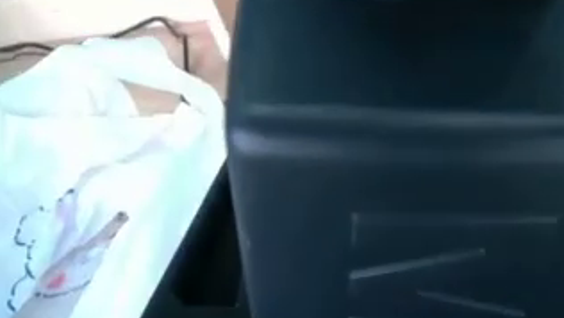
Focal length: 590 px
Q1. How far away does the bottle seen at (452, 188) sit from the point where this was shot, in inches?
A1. 1.9

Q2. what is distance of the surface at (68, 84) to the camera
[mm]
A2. 406

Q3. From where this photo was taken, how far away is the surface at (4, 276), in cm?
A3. 36.7

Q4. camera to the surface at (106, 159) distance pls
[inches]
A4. 15.7

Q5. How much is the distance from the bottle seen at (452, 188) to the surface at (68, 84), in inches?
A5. 15.5

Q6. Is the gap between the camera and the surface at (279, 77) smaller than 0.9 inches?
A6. no

